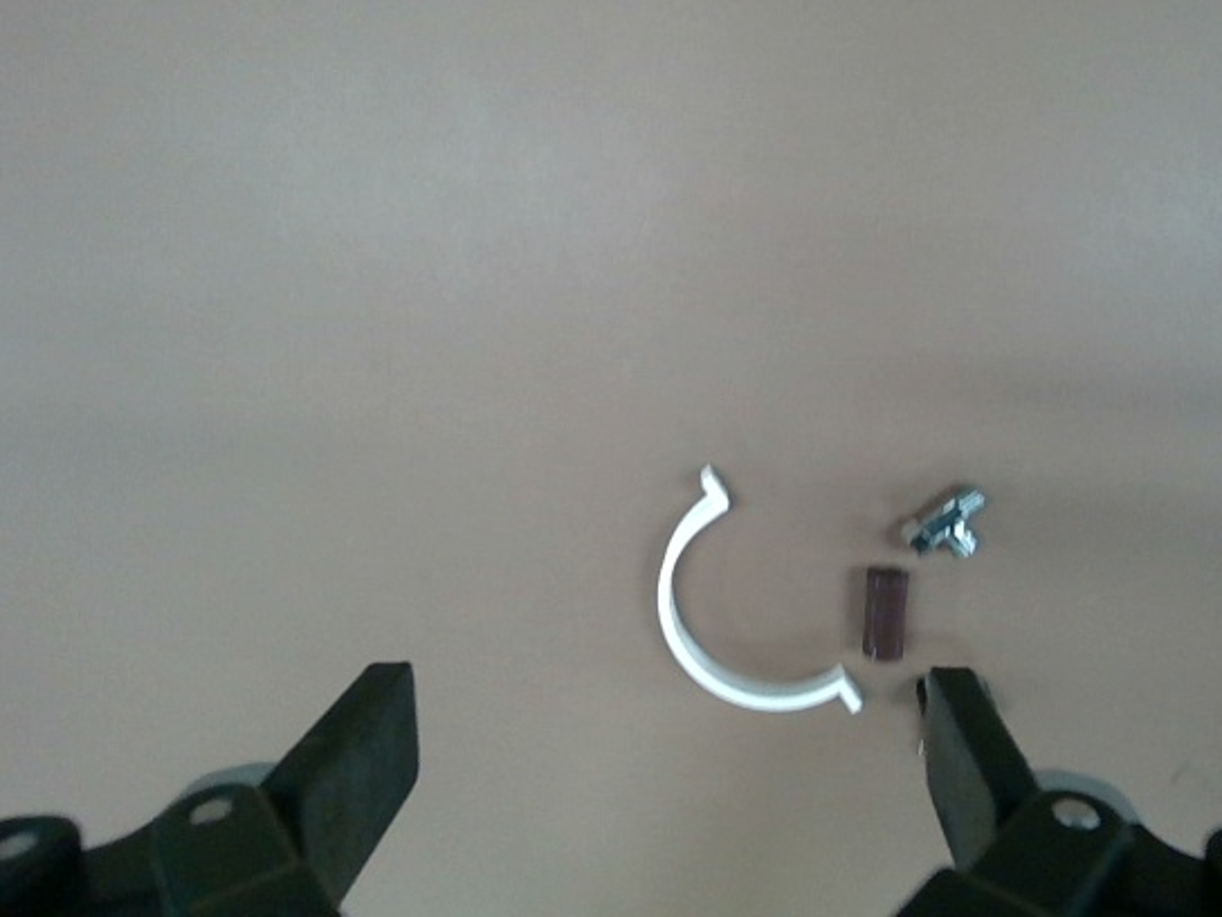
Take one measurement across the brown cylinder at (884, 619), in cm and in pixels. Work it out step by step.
Actual size: about 6.4 cm
Edges: (883, 659), (886, 567)
Apparent size = sqrt((886 - 883)^2 + (659 - 567)^2) = 92 px
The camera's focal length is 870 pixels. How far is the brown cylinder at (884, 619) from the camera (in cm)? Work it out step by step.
Distance = focal length * actual size / apparent size = 870 * 6.4 / 92 = 60.5 cm
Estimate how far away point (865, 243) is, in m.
0.591
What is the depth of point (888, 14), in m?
0.570
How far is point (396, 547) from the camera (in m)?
0.635
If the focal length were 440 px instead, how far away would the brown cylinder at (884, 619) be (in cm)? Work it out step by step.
Distance = focal length * actual size / apparent size = 440 * 6.4 / 92 = 30.6 cm
